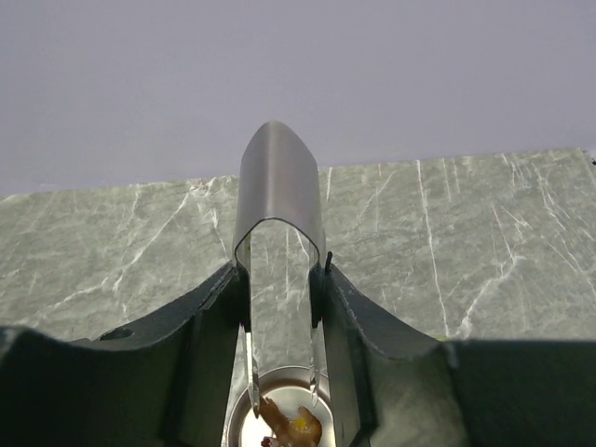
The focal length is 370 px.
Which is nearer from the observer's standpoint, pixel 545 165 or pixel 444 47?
pixel 444 47

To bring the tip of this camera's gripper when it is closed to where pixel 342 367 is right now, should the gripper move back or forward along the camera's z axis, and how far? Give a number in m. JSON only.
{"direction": "back", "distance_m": 0.069}

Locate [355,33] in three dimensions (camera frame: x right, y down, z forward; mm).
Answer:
(65, -213, 403)

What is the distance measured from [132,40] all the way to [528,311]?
1.843 feet

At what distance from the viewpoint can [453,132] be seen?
566 mm

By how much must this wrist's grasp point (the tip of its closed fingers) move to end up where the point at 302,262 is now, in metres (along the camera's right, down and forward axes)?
(0.013, 0.029, 0.324)

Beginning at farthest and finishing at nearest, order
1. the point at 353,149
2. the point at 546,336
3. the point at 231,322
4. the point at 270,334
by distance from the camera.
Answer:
the point at 353,149 → the point at 546,336 → the point at 270,334 → the point at 231,322

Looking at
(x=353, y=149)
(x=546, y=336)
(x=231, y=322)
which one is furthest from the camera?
(x=353, y=149)

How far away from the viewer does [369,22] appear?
39.4 centimetres

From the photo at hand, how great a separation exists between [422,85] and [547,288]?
0.321m

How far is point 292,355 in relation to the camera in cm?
40.8

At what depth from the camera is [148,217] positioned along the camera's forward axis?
0.486 m

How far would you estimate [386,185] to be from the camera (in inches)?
22.02

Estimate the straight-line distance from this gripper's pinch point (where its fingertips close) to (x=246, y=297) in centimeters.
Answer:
2.0

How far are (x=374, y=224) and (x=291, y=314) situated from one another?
17.8cm

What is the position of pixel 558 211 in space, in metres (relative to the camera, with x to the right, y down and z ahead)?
(0.411, -0.022, 0.567)

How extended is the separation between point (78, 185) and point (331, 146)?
362mm

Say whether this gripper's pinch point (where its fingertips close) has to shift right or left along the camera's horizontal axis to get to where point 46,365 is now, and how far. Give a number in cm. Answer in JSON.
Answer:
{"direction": "left", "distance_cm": 2.0}

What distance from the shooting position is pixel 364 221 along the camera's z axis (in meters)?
0.518

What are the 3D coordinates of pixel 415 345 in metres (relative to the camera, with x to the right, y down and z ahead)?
(0.022, 0.022, 0.067)

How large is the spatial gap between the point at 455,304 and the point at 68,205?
0.525 metres

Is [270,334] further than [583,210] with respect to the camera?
No

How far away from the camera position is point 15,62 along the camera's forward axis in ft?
1.189

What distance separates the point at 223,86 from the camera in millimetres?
427

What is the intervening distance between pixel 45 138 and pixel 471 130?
597mm

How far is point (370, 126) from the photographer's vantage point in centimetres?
52.2
